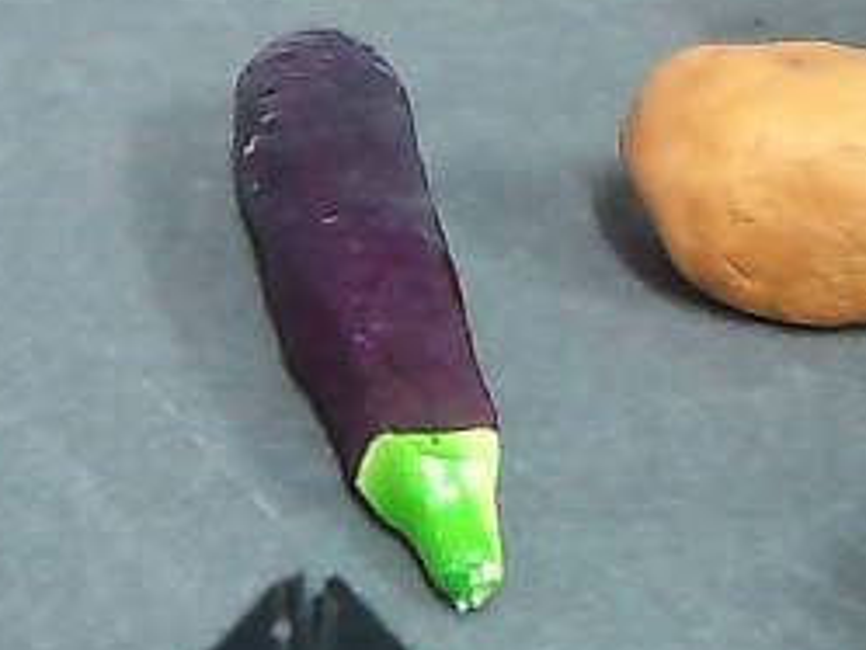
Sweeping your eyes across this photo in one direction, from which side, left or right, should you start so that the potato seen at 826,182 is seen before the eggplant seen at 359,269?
Right.
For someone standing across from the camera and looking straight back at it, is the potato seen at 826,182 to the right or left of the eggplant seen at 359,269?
Left.
